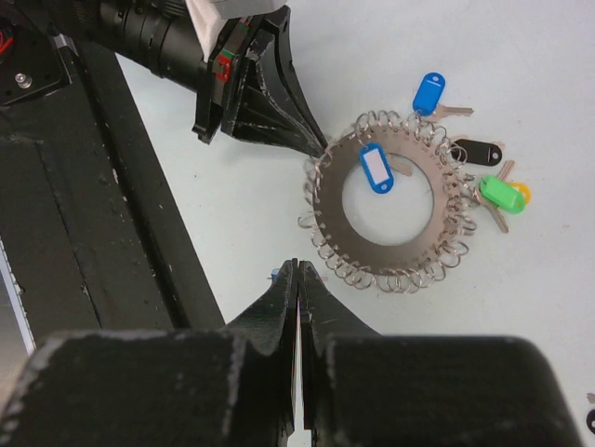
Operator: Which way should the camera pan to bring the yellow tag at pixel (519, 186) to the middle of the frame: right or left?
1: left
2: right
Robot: 2: right
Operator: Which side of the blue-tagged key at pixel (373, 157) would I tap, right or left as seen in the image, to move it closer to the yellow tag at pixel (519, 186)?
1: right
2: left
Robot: 2: left
